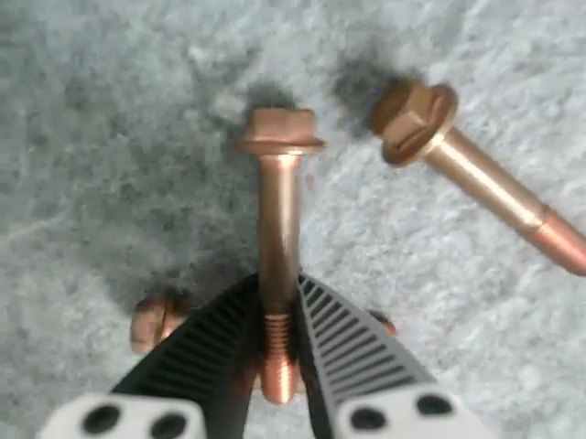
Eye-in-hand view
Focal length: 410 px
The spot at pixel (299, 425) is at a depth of 142 mm.
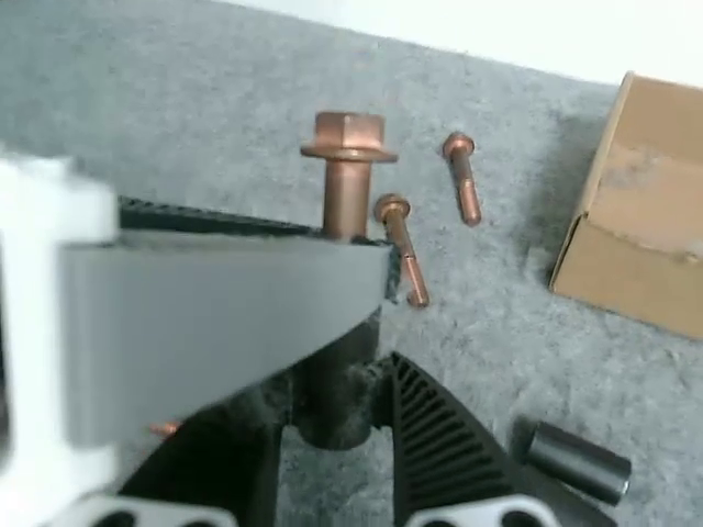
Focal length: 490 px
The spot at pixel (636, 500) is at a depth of 174 mm.
